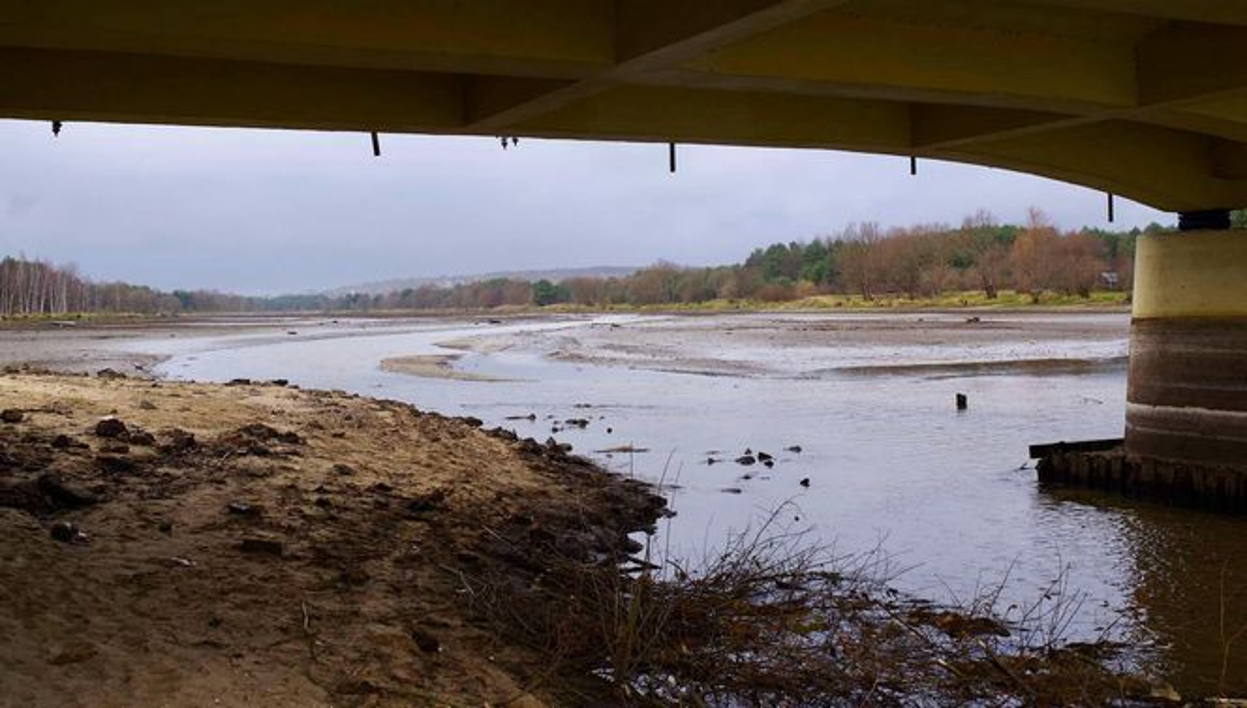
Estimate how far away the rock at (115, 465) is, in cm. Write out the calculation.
Edge pixels: (96, 462), (139, 467)
Real span ~ 42.7 cm
Span in the image = sqrt((139 - 96)**2 + (467 - 462)**2) = 43 px
Focal length ~ 1180 px
Depth = focal length * real span / span in the image = 1180 * 42.7 / 43 = 1171.8 cm
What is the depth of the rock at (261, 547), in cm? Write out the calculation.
Edge pixels: (239, 542), (285, 547)
Real span ~ 38.3 cm
Span in the image = sqrt((285 - 239)**2 + (547 - 542)**2) = 46 px
Depth = focal length * real span / span in the image = 1180 * 38.3 / 46 = 982.5 cm
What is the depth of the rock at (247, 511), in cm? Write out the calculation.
Edge pixels: (226, 507), (263, 513)
Real span ~ 34.7 cm
Span in the image = sqrt((263 - 226)**2 + (513 - 507)**2) = 37 px
Depth = focal length * real span / span in the image = 1180 * 34.7 / 37 = 1106.6 cm
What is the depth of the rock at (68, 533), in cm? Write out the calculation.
Edge pixels: (49, 530), (86, 535)
Real span ~ 28.4 cm
Span in the image = sqrt((86 - 49)**2 + (535 - 530)**2) = 37 px
Depth = focal length * real span / span in the image = 1180 * 28.4 / 37 = 905.7 cm
